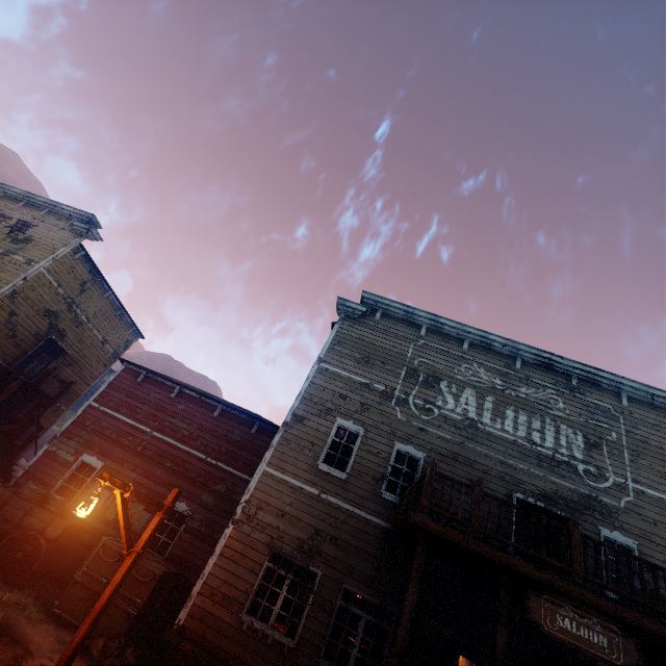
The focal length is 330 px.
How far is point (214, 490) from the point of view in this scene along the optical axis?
12.1 m

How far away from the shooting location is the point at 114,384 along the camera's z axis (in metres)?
14.4

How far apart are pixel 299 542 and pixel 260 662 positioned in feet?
7.82

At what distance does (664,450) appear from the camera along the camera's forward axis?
1095 cm

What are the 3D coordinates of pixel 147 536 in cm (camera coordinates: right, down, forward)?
(-348, 381, 624)

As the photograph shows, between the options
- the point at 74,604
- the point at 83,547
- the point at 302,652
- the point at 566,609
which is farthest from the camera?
the point at 83,547

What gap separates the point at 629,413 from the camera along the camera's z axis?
11672 mm

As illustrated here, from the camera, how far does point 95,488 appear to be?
11.9m

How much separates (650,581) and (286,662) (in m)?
9.50

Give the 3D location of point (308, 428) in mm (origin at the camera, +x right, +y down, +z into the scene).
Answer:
(-788, 3067, 10727)

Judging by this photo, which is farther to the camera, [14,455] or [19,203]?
[19,203]

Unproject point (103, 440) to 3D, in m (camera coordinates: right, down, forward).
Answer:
(-8.95, 4.20, 12.98)

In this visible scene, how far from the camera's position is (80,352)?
63.3 feet

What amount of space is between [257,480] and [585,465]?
10.2 metres

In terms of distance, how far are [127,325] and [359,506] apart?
19.6m

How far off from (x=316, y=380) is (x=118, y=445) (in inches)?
326

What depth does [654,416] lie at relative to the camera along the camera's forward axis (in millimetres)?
11648

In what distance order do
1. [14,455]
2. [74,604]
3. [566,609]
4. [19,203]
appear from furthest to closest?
[19,203], [14,455], [74,604], [566,609]

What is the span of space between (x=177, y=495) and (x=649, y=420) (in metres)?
14.9

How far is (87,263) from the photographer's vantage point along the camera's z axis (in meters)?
17.8

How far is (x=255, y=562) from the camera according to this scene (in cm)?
853

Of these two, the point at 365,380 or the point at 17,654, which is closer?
the point at 17,654

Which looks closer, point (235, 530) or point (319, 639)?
point (319, 639)
